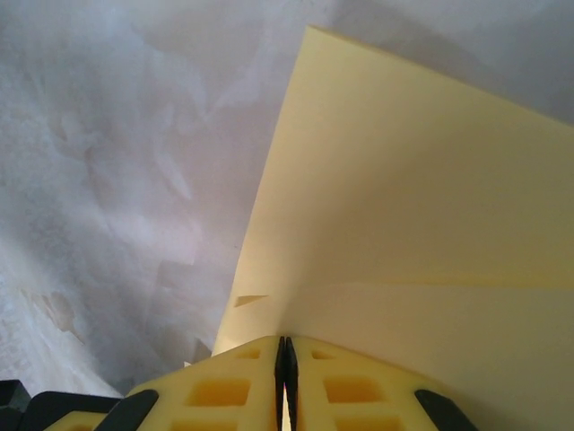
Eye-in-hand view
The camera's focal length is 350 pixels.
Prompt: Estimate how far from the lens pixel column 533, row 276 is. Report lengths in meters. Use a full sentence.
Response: Pixel column 533, row 276 sits 0.063 m from the camera.

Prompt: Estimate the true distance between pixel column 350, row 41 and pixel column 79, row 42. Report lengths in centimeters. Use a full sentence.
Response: As the crow flies, pixel column 350, row 41 to pixel column 79, row 42 is 9.5 cm.

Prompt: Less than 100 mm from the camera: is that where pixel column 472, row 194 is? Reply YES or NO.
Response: YES.

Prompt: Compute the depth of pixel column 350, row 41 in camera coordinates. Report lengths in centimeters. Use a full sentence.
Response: The camera is separated from pixel column 350, row 41 by 6.2 cm.

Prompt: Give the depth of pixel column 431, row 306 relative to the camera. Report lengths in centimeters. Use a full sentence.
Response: Pixel column 431, row 306 sits 7.3 cm from the camera.

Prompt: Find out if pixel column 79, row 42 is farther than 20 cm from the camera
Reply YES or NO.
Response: NO.

